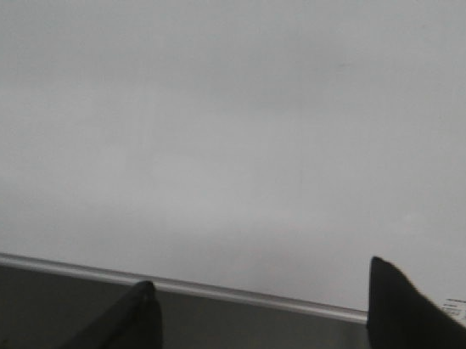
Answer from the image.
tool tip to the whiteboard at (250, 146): 0.226 m
